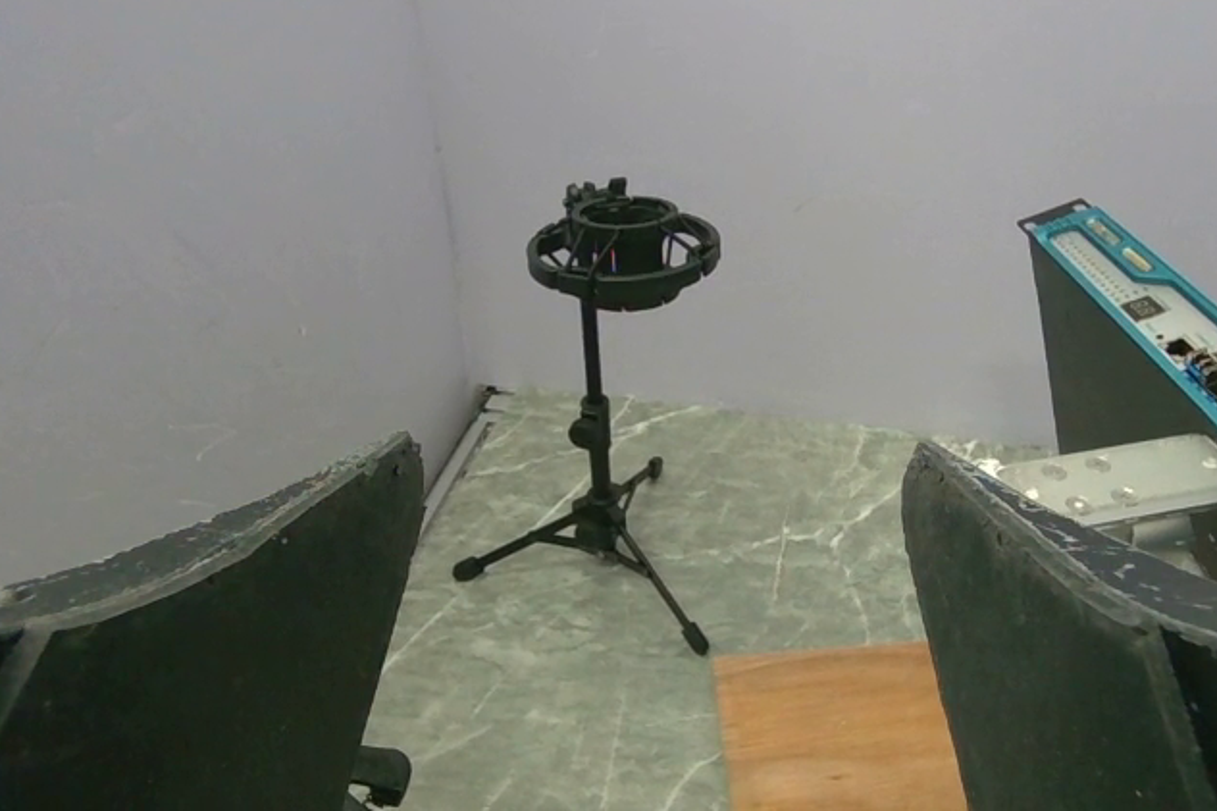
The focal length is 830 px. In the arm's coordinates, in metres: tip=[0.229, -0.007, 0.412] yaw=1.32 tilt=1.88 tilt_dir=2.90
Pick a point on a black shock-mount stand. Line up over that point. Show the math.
Black shock-mount stand: pixel (628, 251)
Where the gripper would land: below the image
Error right in the image ≈ -0.024 m
Error up in the image ≈ 0.239 m
Image right, in the arm's axes = (cos(yaw), sin(yaw)) = (cos(1.32), sin(1.32)) = (0.248, 0.969)
Image up, in the arm's axes = (-sin(yaw), cos(yaw)) = (-0.969, 0.248)
Move = error right × image right + error up × image up = -0.024 × (0.248, 0.969) + 0.239 × (-0.969, 0.248) = (-0.238, 0.036) m
Target = tip + move = (0.229, -0.007) + (-0.238, 0.036) = (-0.009, 0.029) m
Length of the move = √((-0.238)² + 0.036²) = 0.241 m
Already lined up (within 0.02 m)? 0.241 ≥ 0.02, so no
